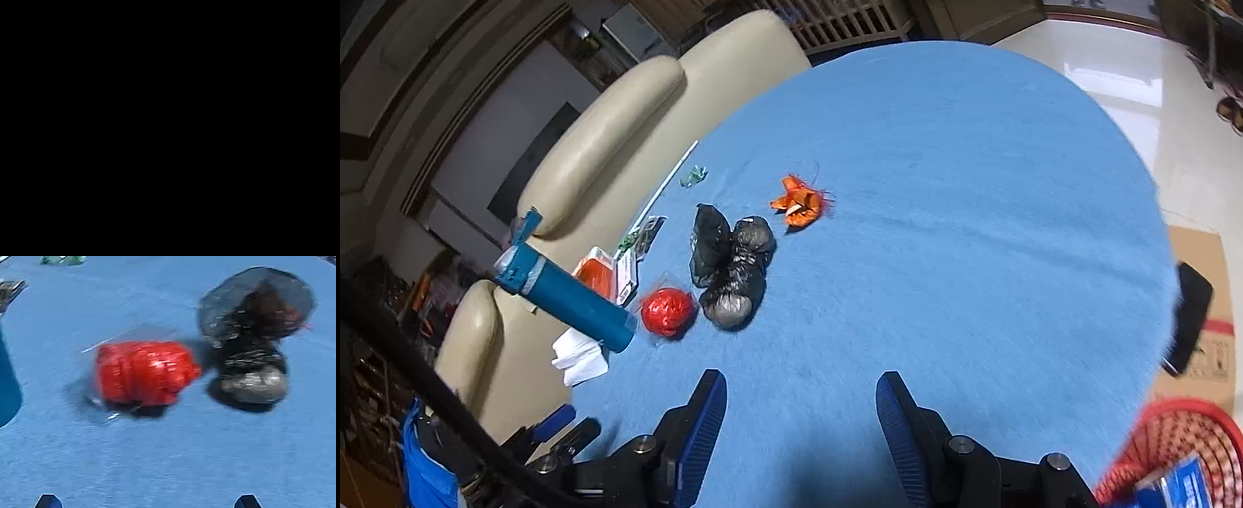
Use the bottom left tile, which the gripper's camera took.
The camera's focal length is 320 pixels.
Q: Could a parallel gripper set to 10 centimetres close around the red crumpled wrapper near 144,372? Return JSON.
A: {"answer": true}
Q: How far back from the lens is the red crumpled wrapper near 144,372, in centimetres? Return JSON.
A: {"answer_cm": 23.4}
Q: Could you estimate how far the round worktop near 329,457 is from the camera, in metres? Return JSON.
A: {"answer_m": 0.237}
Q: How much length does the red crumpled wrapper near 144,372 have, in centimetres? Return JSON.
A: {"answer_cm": 8.7}
